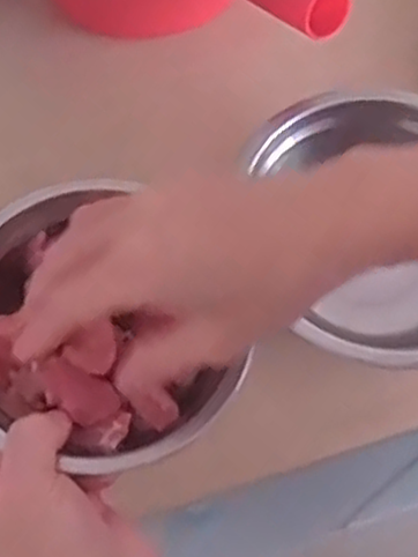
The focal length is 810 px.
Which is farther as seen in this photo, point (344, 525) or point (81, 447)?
point (344, 525)

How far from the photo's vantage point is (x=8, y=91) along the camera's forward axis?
623mm

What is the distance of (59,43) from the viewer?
0.633 metres

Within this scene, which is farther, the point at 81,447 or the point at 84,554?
the point at 81,447

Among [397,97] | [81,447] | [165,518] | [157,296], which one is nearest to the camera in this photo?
[157,296]

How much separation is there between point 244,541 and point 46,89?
32.88 inches

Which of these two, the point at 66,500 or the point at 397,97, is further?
the point at 397,97

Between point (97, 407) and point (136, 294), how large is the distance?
0.275 feet

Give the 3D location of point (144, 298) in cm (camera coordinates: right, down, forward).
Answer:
(-2.5, 0.7, 31.9)

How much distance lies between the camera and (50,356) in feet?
1.261

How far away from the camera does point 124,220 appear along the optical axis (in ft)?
1.079

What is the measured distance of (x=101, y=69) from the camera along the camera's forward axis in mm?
643

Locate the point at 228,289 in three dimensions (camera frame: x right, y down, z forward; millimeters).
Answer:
(7, 4, 316)

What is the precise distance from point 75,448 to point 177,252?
0.116m

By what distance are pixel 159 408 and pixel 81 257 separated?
88 mm

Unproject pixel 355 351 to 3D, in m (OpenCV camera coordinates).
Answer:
(0.083, 0.040, 0.478)

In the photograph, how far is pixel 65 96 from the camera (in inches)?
25.04

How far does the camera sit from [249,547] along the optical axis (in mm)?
1255

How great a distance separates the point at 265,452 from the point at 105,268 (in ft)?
3.346

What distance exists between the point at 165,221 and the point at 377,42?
1.557ft

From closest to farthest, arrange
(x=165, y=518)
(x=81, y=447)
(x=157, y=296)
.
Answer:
(x=157, y=296) → (x=81, y=447) → (x=165, y=518)

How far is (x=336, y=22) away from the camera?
1.610 feet

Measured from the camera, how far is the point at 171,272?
0.316m
